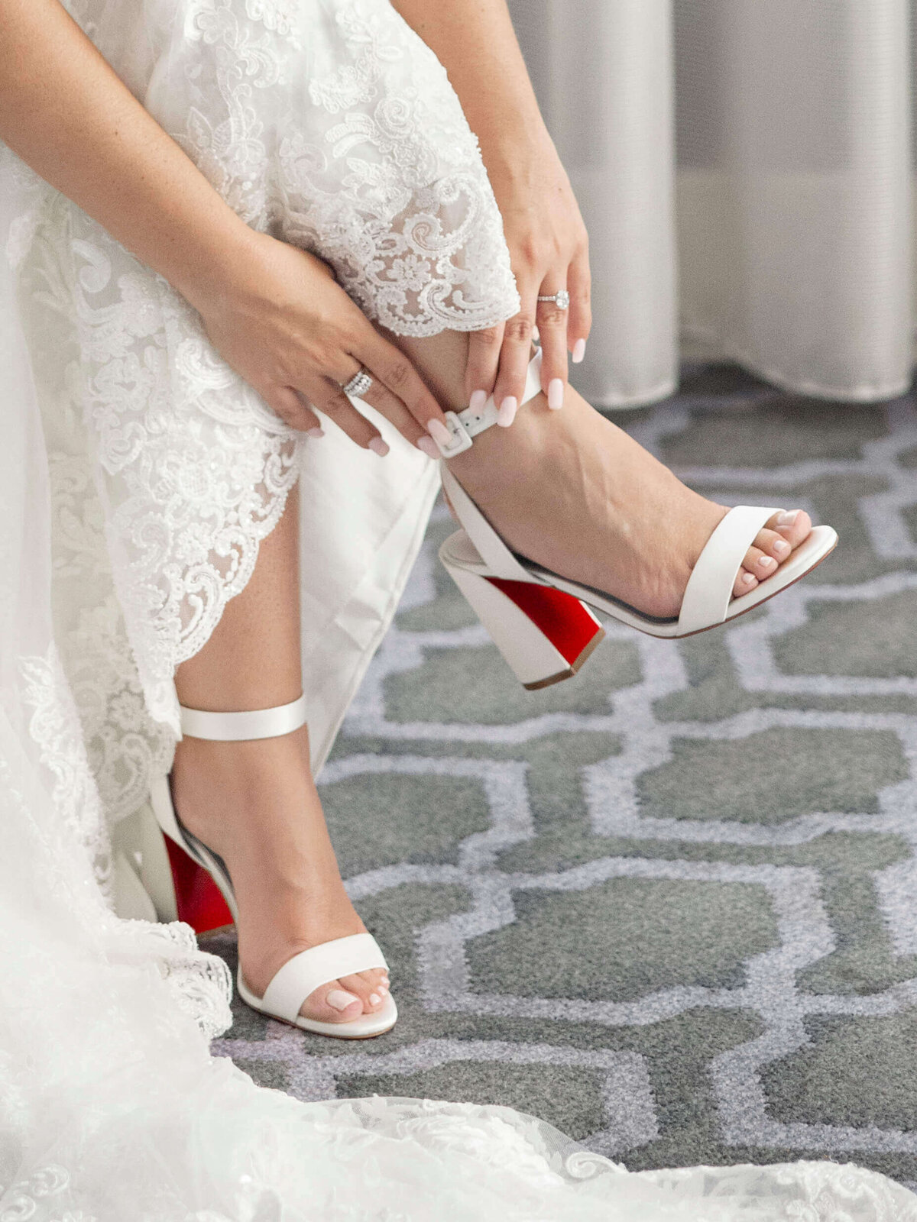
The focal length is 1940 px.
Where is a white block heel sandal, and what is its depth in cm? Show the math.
Pixel: (564, 605)
Opposite edges: (443, 561), (821, 561)
Apparent size = 821 - 443 = 378 px
Physical size ≈ 22.0 cm
Distance = focal length * physical size / apparent size = 1940 * 22.0 / 378 = 112.9 cm
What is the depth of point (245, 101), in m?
1.002
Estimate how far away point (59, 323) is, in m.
1.059
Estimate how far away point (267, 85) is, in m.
0.999
